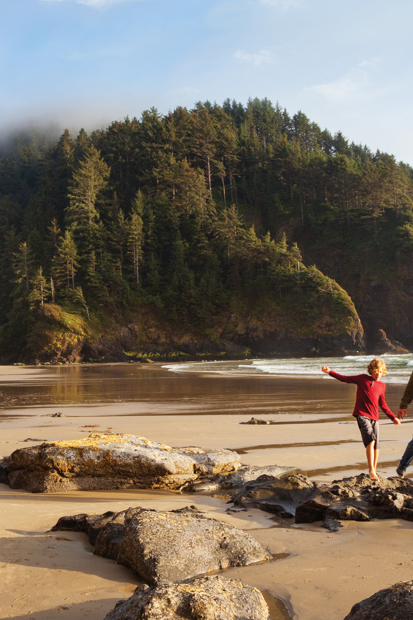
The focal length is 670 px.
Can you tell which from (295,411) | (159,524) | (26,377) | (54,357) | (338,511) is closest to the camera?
(159,524)

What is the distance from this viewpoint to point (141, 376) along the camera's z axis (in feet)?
128

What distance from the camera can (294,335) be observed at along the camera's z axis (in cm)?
7014

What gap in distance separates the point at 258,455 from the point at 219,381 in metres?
20.2

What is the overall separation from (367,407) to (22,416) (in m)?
11.4

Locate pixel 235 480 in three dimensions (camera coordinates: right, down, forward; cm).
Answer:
(43, 243, 990)

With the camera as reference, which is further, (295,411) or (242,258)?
(242,258)

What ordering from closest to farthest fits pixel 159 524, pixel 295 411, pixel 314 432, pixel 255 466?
pixel 159 524, pixel 255 466, pixel 314 432, pixel 295 411

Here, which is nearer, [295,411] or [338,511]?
[338,511]

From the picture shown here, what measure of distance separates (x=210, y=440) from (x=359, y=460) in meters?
3.43

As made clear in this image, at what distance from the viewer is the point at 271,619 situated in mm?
5075

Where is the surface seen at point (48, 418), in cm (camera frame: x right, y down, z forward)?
(-408, 280, 1800)

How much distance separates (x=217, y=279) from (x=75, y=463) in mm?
67273

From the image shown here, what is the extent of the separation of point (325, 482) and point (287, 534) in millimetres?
2588

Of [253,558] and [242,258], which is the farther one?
[242,258]

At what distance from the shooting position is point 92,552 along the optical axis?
21.6 feet

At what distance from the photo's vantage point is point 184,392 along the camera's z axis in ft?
85.3

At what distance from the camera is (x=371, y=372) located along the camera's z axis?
399 inches

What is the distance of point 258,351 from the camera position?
232 feet

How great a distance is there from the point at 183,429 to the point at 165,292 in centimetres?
5965

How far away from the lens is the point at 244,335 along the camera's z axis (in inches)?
2821

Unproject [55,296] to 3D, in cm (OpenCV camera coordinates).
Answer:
(-1534, -135, 6991)

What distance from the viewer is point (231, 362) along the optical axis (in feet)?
182
